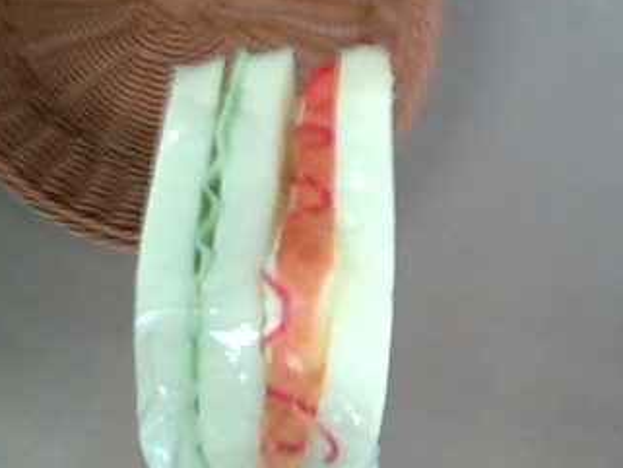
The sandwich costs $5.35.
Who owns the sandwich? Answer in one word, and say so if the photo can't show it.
Unknown
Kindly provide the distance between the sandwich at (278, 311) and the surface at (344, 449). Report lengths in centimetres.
2.6 cm
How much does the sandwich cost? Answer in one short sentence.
The sandwich costs $5.35.
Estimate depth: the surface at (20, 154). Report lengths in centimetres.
45.8 cm
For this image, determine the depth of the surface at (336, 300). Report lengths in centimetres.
13.0 cm
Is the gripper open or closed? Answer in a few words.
Can't tell, no gripper visible
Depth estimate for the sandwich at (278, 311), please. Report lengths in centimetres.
12.7 cm
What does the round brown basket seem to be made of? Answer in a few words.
Woven wicker or similar
